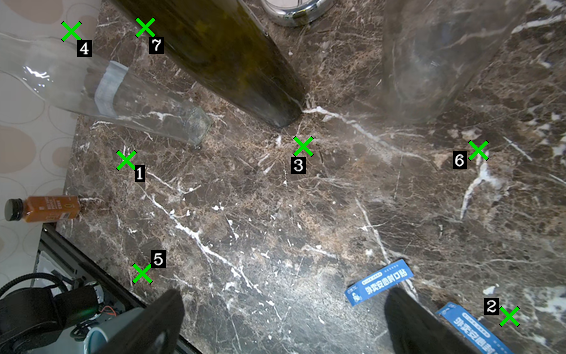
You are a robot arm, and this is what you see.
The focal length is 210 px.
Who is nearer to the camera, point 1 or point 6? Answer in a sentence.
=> Pretty sure it's point 6.
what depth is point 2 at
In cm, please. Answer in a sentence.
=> The depth is 20.2 cm.
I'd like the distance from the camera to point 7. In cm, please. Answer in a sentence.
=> Point 7 sits about 13.8 cm away.
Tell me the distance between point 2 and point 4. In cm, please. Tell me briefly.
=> Just about 95.6 cm.
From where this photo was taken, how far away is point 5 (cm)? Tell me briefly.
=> Looks like 41.4 cm.
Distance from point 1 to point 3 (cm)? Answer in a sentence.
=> They're about 39.9 cm apart.
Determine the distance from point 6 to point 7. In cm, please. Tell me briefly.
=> Close to 30.9 cm.
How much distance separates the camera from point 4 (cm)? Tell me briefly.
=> 54.7 cm.
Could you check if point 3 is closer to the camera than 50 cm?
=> yep
